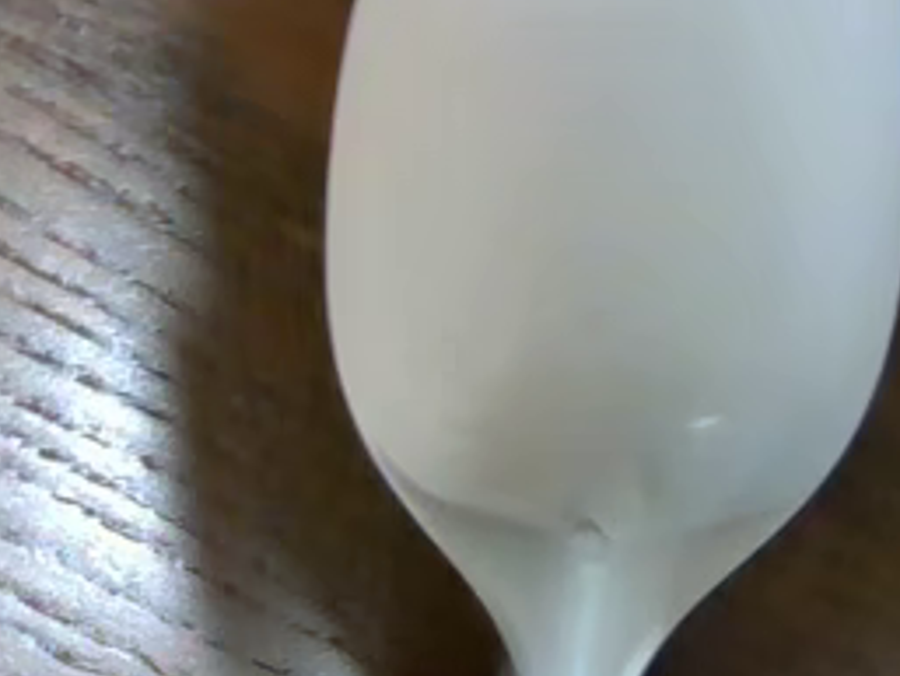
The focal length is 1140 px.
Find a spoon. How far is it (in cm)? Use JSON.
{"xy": [625, 110], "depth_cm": 7.2}
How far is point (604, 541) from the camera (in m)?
0.083
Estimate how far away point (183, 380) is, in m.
0.084
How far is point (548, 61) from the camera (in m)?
0.071
